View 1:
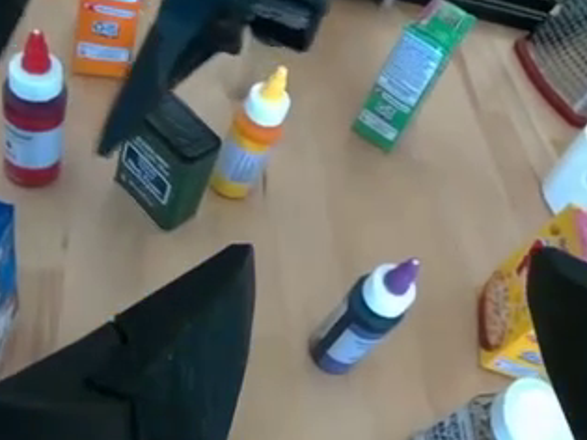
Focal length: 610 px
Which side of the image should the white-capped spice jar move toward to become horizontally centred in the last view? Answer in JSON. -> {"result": "left"}
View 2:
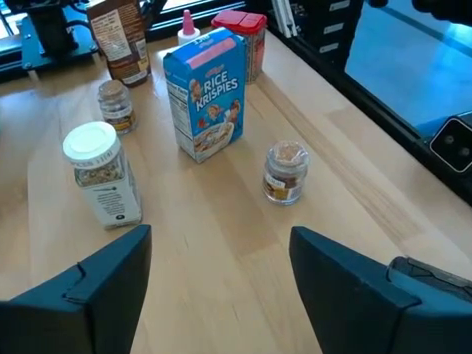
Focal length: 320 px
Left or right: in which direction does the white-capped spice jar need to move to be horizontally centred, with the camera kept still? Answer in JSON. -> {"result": "right"}
